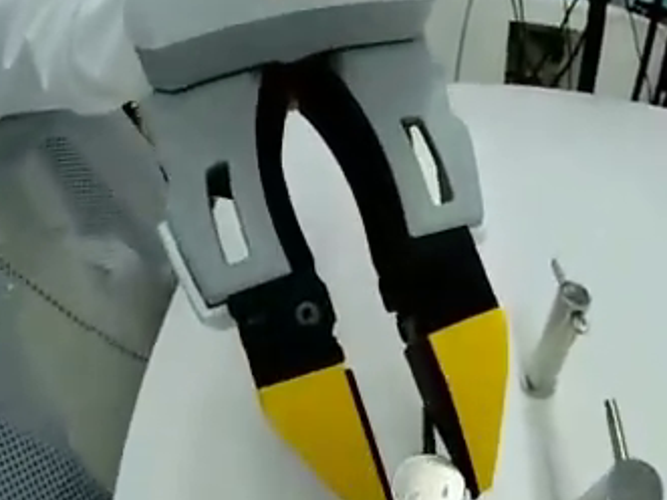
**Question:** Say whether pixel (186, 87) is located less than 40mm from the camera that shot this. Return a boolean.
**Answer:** False

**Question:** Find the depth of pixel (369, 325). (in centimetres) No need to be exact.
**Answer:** 22cm.

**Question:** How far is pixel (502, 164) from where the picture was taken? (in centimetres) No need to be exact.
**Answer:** 34cm.

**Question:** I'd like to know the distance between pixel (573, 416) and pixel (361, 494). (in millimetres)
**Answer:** 129mm.

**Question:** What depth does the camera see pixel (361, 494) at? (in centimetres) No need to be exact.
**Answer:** 9cm.

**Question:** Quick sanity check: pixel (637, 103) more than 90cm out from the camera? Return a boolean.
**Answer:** False

